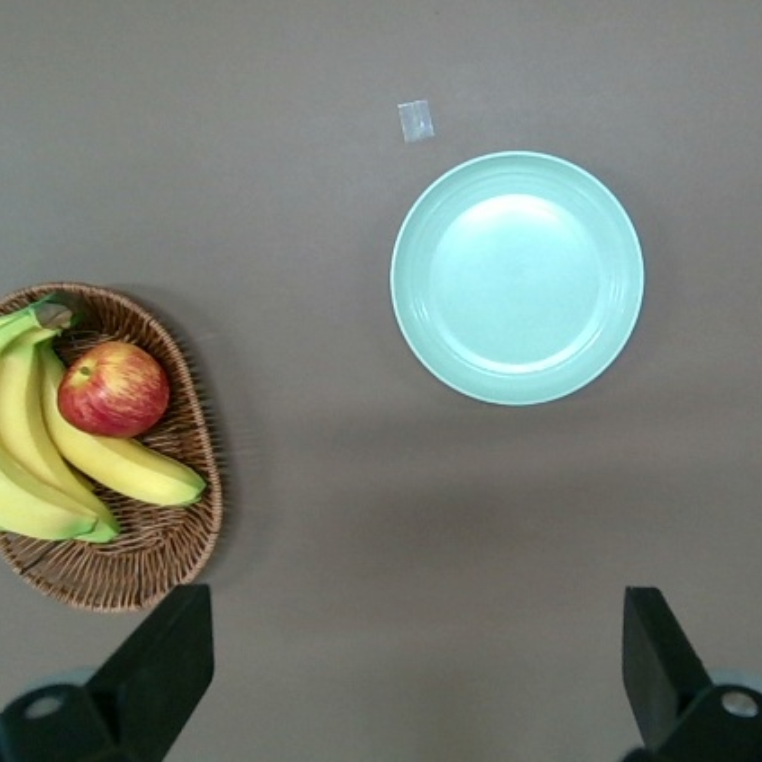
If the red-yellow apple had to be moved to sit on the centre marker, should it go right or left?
right

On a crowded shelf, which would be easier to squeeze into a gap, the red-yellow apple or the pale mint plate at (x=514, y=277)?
the red-yellow apple

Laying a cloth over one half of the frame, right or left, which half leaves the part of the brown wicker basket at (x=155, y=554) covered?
left

